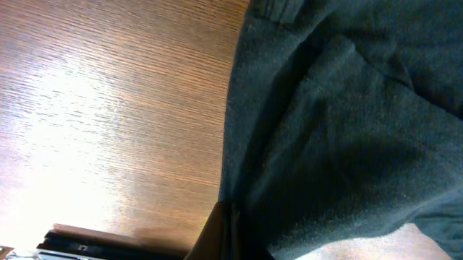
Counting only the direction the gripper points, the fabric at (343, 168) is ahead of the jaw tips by 80 mm.
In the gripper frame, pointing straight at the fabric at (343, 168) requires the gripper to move down.
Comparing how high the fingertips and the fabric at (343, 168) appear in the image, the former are lower.
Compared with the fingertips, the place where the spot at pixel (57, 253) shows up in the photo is lower.
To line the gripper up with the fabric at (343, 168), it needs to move 87 mm right.
